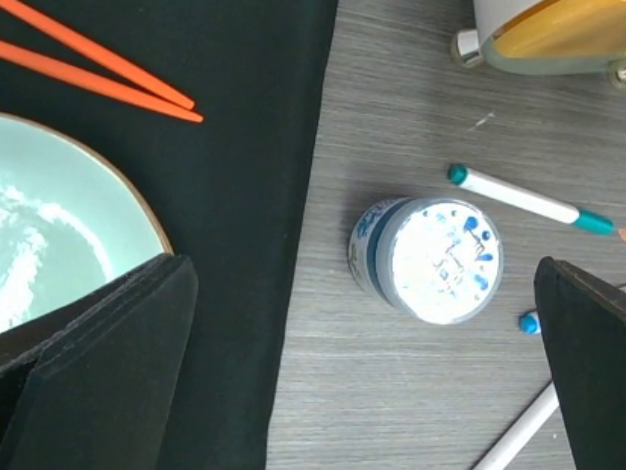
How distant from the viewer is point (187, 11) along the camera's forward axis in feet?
1.049

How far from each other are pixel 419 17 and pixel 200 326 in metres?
0.222

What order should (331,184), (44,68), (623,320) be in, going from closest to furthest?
1. (623,320)
2. (44,68)
3. (331,184)

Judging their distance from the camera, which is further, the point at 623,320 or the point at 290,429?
the point at 290,429

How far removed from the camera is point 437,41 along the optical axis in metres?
0.358

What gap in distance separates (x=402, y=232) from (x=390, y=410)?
0.132 meters

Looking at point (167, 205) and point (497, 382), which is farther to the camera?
point (497, 382)

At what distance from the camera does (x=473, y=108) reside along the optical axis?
1.200 feet

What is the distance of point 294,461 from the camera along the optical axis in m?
0.352

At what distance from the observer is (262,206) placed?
0.332m

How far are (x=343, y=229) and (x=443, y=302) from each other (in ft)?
0.273

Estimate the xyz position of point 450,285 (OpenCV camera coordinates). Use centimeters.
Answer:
(6.9, 2.5, 29.3)

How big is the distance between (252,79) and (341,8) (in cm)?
7.1

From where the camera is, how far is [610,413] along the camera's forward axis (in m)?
0.101

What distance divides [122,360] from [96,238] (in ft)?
0.685

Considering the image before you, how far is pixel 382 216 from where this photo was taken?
1.022 feet

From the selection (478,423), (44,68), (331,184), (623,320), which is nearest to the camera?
(623,320)

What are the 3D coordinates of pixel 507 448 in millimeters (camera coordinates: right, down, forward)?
(123, 135, 374)

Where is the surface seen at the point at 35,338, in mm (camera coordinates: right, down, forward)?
(-42, 16, 96)

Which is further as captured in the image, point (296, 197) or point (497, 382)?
point (497, 382)

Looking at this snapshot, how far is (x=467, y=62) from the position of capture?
13.90 inches

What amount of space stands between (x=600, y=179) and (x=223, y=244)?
0.256m

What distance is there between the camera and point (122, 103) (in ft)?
1.034
